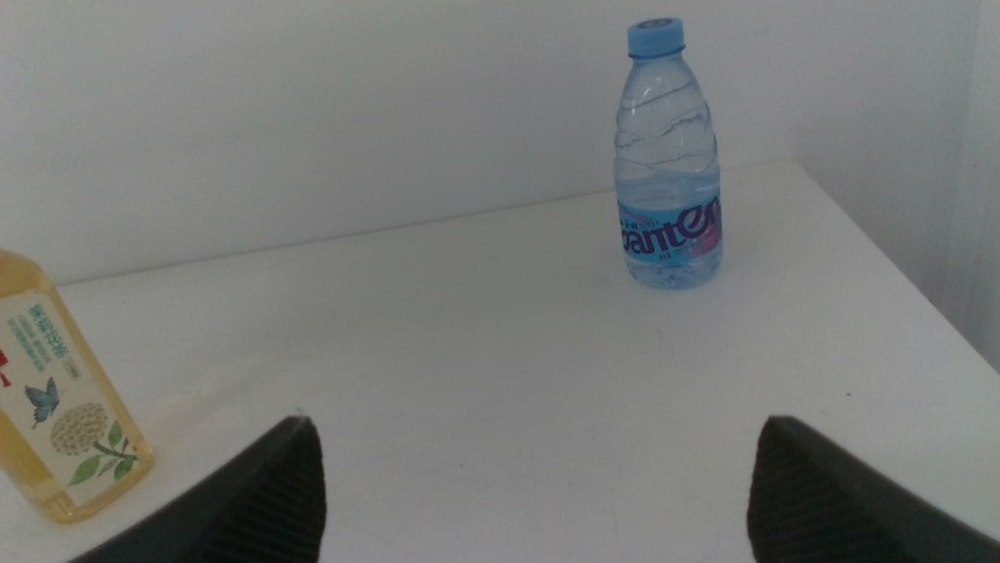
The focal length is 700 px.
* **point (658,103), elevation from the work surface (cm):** 12.2
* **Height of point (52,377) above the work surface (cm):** 7.8
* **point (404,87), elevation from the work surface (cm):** 12.3
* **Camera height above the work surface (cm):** 24.7
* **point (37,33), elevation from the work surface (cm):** 21.7
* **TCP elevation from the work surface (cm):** 16.2
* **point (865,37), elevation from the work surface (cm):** 9.6
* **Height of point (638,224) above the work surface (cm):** 4.8
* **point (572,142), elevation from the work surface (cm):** 5.2
